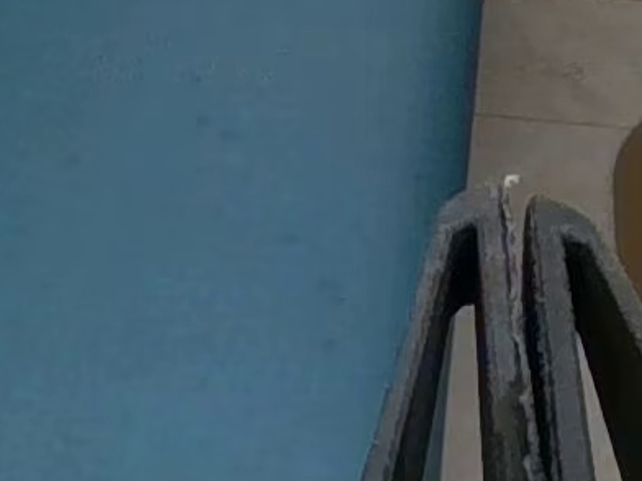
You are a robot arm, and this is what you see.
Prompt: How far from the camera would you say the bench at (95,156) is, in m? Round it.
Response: Approximately 0.78 m.

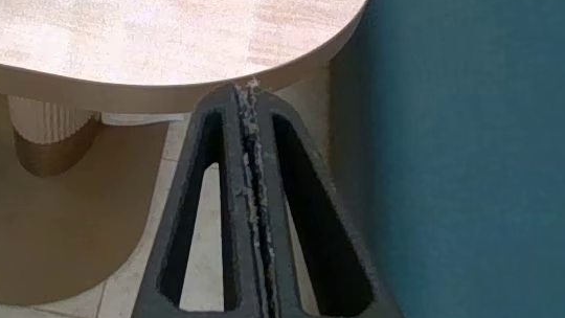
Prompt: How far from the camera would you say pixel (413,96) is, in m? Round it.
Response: Approximately 0.81 m.

